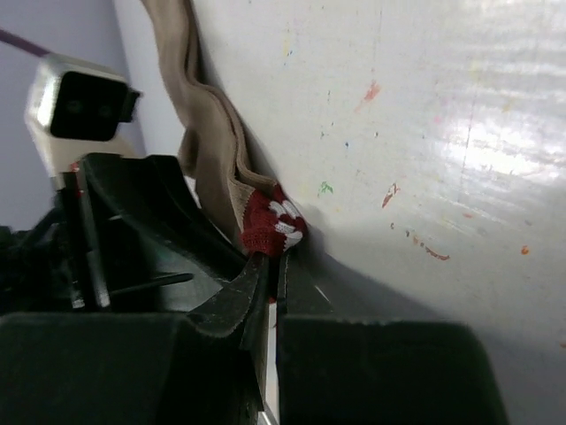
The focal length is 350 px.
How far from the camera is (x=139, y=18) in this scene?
14.64 inches

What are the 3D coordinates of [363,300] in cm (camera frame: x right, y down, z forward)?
(2.5, 3.0, 11.7)

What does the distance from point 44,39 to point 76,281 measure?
546 mm

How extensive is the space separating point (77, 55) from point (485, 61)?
0.67 meters

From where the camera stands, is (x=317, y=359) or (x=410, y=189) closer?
(x=317, y=359)

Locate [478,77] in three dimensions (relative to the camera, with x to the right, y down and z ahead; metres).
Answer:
(0.035, -0.025, 0.064)

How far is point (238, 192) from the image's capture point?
0.511ft

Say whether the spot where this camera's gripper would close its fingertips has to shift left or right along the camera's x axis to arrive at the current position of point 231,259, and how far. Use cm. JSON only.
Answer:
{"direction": "left", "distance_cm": 2.2}

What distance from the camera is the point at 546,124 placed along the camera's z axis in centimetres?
5.6

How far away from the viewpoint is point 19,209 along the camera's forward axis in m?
0.61

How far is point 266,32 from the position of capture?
0.13m

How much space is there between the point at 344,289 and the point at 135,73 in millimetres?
513

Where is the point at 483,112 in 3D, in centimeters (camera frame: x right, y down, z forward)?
(3.6, -1.8, 6.4)

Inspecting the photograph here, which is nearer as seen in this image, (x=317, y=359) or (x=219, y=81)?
(x=317, y=359)

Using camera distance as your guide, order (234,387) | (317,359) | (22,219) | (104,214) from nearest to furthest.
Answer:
(317,359) → (234,387) → (104,214) → (22,219)

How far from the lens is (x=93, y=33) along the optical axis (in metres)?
0.56

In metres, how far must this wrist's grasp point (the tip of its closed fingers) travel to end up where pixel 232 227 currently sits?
0.05

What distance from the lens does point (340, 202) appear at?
115 mm

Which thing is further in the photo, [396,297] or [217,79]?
[217,79]

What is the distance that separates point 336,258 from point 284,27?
0.272 ft

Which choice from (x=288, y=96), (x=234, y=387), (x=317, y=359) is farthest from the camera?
(x=288, y=96)

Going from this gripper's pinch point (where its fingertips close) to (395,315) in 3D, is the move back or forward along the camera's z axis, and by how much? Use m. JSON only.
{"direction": "back", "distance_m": 0.046}

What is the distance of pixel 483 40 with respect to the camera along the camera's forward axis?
2.41 inches

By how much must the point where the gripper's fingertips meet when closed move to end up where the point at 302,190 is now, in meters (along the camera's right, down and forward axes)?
(0.010, -0.026, -0.013)

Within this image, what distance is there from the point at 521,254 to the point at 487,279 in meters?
0.01

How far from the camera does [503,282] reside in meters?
0.07

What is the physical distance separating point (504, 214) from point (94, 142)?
0.23 meters
